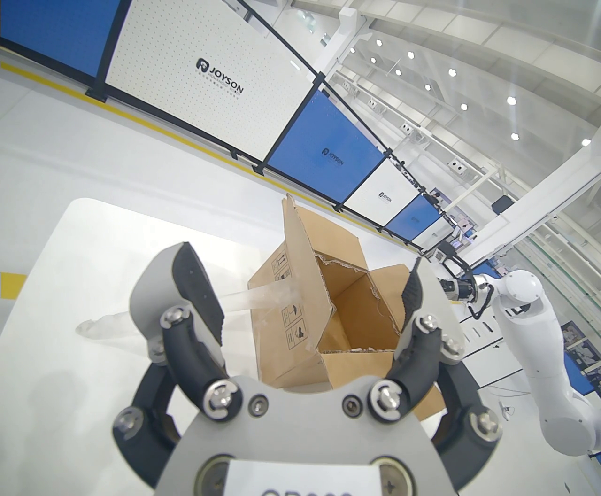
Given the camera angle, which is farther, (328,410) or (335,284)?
(335,284)

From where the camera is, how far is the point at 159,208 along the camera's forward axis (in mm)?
1335

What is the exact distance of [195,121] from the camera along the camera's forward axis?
2.023m

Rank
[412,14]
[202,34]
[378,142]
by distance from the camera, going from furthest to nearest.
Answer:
1. [412,14]
2. [378,142]
3. [202,34]

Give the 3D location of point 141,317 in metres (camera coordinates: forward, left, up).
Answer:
(0.081, 0.061, -0.026)

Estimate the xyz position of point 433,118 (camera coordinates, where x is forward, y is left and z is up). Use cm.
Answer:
(612.2, -361.1, 365.4)

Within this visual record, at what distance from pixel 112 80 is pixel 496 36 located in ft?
21.446

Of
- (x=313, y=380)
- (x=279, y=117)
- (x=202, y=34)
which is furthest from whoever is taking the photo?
(x=279, y=117)

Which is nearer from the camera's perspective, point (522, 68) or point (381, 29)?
point (522, 68)

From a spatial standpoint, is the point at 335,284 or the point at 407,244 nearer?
the point at 335,284

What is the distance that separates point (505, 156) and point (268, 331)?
7337 mm

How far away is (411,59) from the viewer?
5.522 m

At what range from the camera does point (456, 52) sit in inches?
186.72

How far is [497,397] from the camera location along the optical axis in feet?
8.112

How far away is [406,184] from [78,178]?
3.801 m

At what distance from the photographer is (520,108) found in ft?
14.491

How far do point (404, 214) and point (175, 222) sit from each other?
382.8 cm

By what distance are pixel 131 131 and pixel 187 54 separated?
74.3cm

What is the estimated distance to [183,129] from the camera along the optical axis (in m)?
2.125

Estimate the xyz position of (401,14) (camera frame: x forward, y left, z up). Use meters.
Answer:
(4.934, -2.310, 5.631)

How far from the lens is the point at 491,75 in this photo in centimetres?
452.5

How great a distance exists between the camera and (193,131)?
2.072 metres

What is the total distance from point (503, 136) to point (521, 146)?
1.589ft
